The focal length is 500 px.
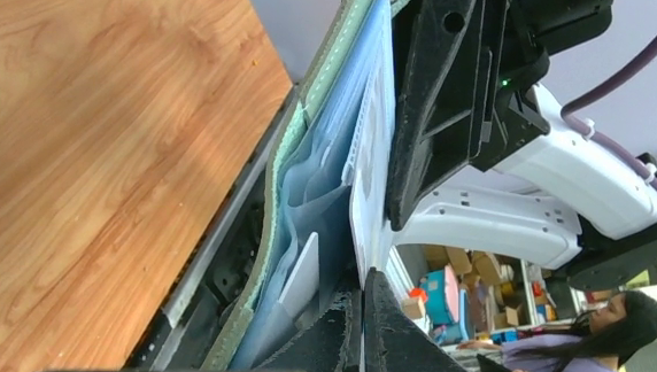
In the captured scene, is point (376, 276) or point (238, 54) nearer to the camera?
point (376, 276)

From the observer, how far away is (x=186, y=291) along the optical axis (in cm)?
39.7

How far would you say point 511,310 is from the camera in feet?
13.962

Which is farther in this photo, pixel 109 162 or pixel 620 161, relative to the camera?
pixel 620 161

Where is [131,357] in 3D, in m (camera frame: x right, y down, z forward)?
(-0.130, 0.115, 0.332)

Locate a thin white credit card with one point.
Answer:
(369, 211)

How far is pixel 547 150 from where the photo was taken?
1.163ft

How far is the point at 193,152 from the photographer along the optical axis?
450 millimetres

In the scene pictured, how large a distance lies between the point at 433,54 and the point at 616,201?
0.996 ft

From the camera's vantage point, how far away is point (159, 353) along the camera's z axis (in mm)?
352

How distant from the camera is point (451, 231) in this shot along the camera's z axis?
17.77 inches

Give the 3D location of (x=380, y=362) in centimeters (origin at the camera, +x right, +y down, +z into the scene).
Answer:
(0.9, 2.9, 7.9)

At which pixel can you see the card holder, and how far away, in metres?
[330, 51], 0.114 metres

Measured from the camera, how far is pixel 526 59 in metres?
0.293

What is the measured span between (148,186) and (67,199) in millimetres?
72

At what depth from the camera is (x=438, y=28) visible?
186 millimetres

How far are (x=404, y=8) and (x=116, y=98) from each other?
26.8cm

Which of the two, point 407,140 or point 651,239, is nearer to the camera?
point 407,140

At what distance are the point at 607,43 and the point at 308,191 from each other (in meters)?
0.656
